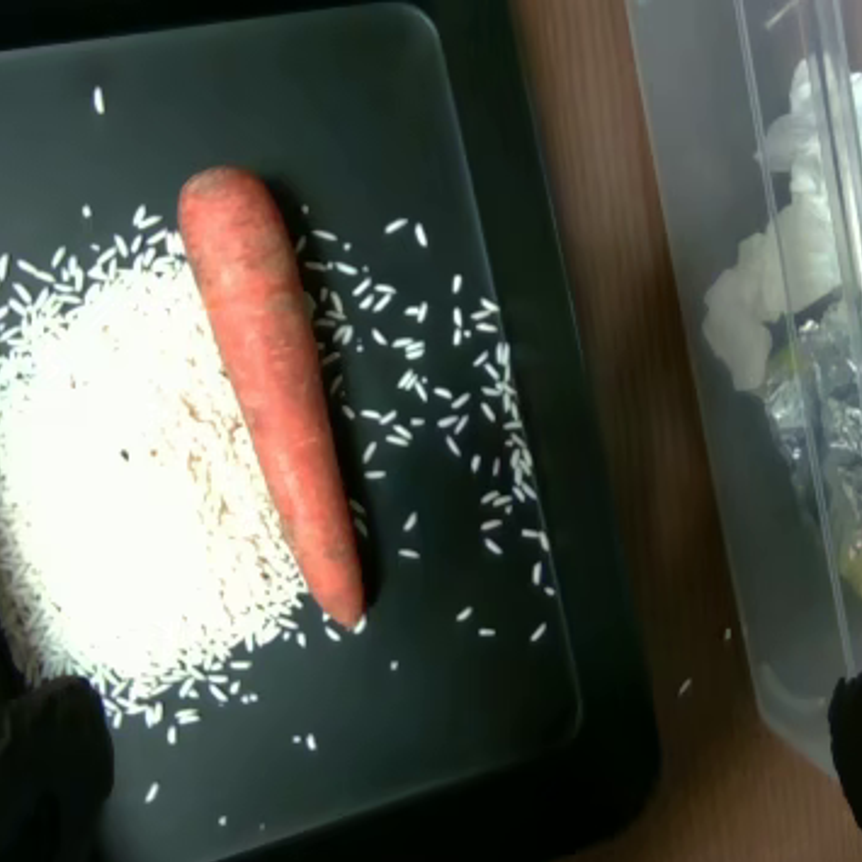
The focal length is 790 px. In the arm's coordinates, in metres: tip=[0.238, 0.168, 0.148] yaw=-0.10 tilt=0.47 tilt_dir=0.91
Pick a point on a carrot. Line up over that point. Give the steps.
Carrot: at (229, 217)
Spot straight below the gripper: (336, 524)
Gap right in the image: about -0.029 m
Gap up in the image: about 0.087 m
Image right, in the arm's axes = (cos(yaw), sin(yaw)) = (cos(-0.10), sin(-0.10)) = (0.995, -0.100)
Image up, in the arm's axes = (-sin(yaw), cos(yaw)) = (0.100, 0.995)
Move = gap right * image right + gap up * image up = -0.029 * (0.995, -0.100) + 0.087 * (0.100, 0.995) = (-0.020, 0.089) m
Target = tip + move = (0.238, 0.168) + (-0.020, 0.089) = (0.218, 0.257) m
Length of the move = sqrt((-0.020)^2 + 0.089^2) = 0.091 m
Already lined up (within 0.02 m)? 0.091 >= 0.02, so no
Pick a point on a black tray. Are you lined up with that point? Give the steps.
Black tray: at (477, 766)
Spot straight below the gripper: (336, 524)
Gap right in the image: about 0.049 m
Gap up in the image: about -0.088 m
Image right, in the arm's axes = (cos(yaw), sin(yaw)) = (cos(-0.10), sin(-0.10)) = (0.995, -0.100)
Image up, in the arm's axes = (-sin(yaw), cos(yaw)) = (0.100, 0.995)
Move = gap right * image right + gap up * image up = 0.049 * (0.995, -0.100) + (-0.088) * (0.100, 0.995) = (0.040, -0.092) m
Target = tip + move = (0.238, 0.168) + (0.040, -0.092) = (0.278, 0.076) m
Length of the move = sqrt(0.040^2 + (-0.092)^2) = 0.100 m
Lined up (within 0.02 m)? 0.100 >= 0.02, so no
